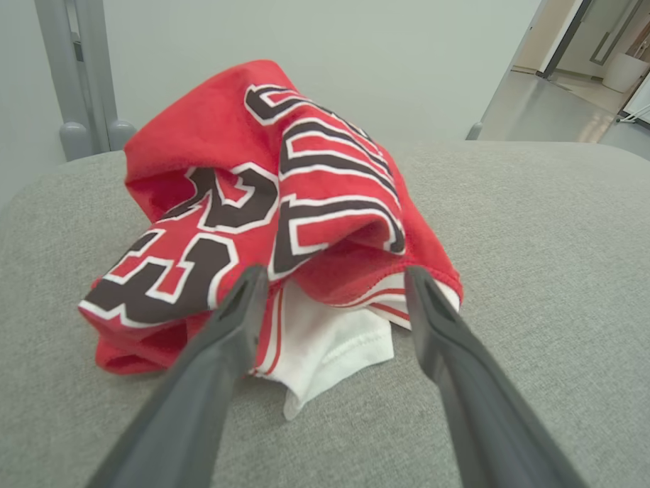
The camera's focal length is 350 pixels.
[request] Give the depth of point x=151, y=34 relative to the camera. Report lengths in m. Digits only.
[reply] 0.510
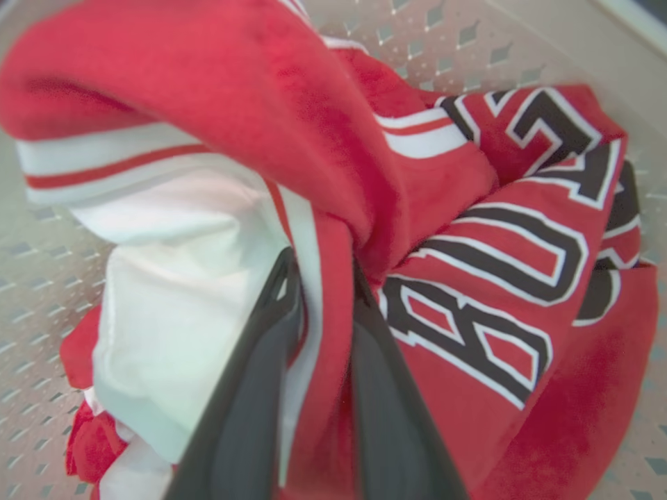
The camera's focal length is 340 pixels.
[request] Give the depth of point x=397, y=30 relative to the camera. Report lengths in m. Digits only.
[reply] 0.119
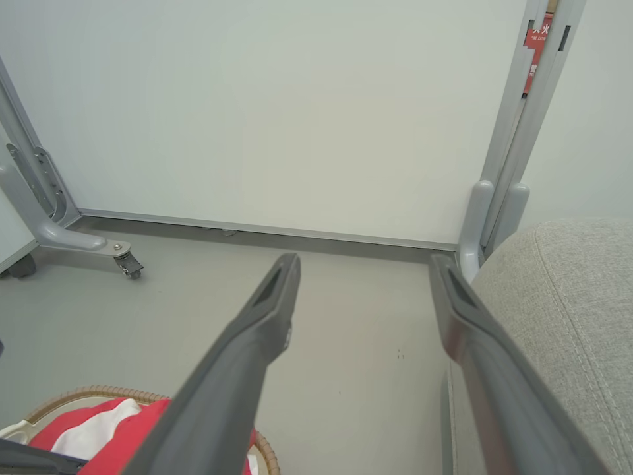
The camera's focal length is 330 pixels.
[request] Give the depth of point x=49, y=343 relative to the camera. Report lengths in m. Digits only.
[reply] 0.634
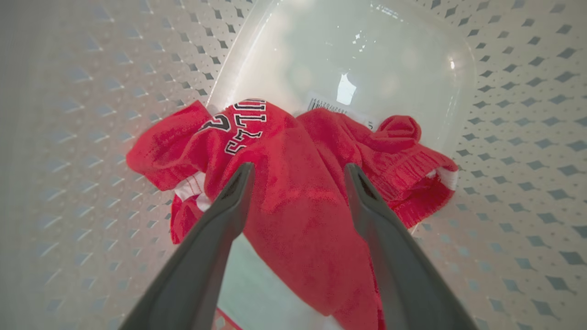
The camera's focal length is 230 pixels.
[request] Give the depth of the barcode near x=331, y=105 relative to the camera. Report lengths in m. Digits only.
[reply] 0.184
